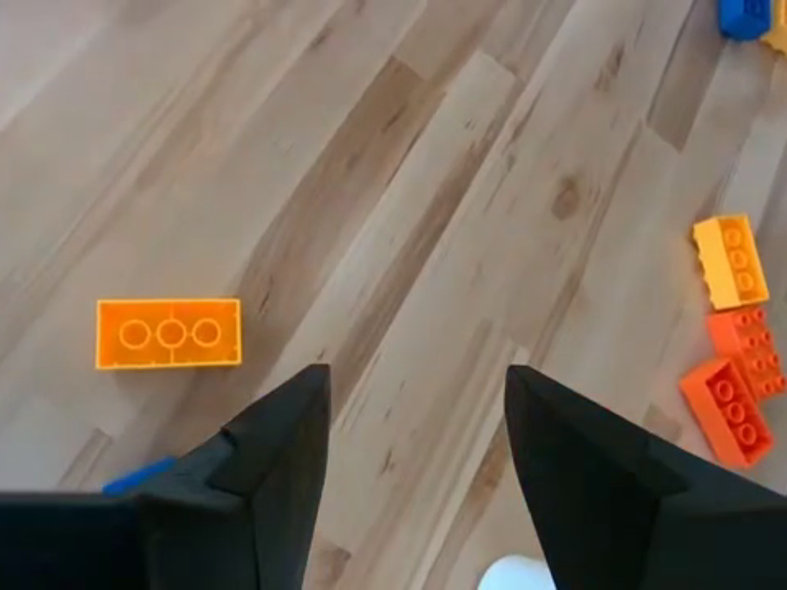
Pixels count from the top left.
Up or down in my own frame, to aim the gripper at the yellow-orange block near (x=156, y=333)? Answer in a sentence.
In the gripper's frame, pointing straight at the yellow-orange block near (x=156, y=333) requires the gripper to move down.

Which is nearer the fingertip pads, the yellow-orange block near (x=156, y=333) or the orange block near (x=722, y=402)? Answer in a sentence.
Looking at the yellow-orange block near (x=156, y=333) and the orange block near (x=722, y=402), the one closer to the robot's fingers is the yellow-orange block.

